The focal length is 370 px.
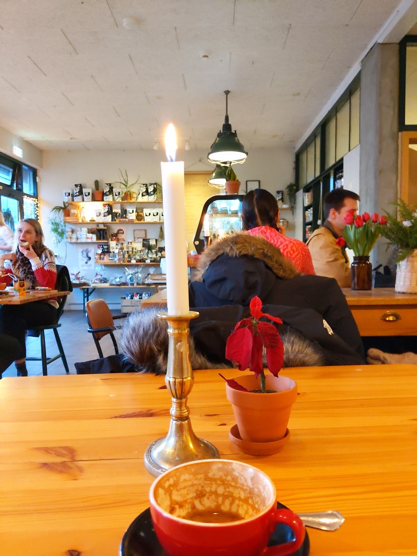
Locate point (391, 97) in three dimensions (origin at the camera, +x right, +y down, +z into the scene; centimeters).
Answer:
(157, -154, 321)

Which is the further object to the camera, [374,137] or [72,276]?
[72,276]

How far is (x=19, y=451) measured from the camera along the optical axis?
51 centimetres

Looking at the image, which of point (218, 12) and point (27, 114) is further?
point (27, 114)

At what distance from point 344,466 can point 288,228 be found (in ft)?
21.0

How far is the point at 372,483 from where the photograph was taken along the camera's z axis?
0.43m

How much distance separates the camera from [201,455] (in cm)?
45

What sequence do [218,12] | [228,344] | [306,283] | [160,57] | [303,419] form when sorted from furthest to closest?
[160,57], [218,12], [306,283], [303,419], [228,344]

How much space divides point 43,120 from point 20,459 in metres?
5.59

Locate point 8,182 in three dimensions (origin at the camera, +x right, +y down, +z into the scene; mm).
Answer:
(-3092, -1478, 5805)

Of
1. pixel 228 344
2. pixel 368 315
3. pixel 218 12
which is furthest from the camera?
pixel 218 12

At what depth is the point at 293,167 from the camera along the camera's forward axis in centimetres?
659

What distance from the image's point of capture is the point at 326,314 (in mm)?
1264

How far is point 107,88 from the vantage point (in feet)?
13.5

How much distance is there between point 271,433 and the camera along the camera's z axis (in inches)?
19.1

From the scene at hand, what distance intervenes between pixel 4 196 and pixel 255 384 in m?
6.17

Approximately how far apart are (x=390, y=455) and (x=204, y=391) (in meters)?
0.34

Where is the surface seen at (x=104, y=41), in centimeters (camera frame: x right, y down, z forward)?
(-89, -203, 323)

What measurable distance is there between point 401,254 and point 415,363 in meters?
0.78

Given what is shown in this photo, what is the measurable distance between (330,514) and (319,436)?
17cm

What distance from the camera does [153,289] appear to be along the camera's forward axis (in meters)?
6.72

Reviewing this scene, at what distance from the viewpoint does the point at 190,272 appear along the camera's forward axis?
289 centimetres
